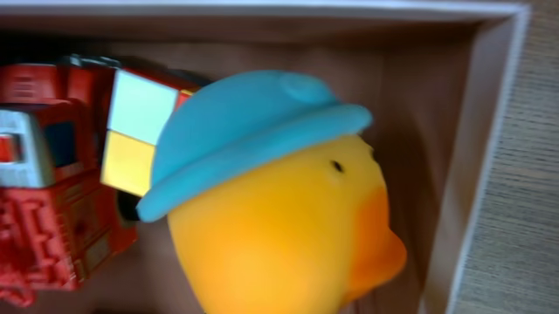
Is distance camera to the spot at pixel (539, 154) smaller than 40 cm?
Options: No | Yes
Yes
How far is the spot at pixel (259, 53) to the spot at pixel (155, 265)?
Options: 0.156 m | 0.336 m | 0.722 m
0.156 m
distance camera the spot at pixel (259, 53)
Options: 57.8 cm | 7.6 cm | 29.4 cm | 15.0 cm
15.0 cm
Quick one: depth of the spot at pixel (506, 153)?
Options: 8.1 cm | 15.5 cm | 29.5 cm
15.5 cm
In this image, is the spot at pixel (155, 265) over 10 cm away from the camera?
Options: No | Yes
Yes
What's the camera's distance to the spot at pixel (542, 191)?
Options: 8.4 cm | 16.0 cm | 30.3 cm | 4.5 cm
16.0 cm
